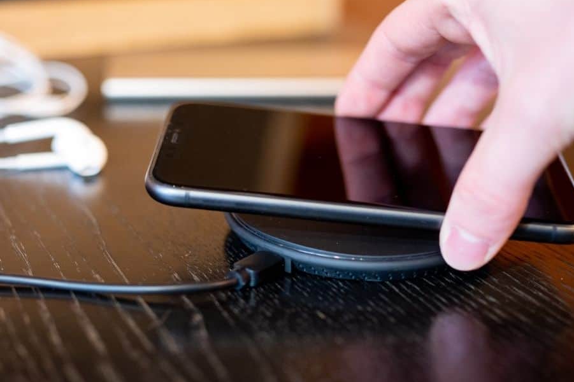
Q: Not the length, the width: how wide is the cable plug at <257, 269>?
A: 1.0 centimetres
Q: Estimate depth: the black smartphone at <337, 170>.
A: 37.2 centimetres
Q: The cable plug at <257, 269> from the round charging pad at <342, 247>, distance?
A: 2.9 centimetres
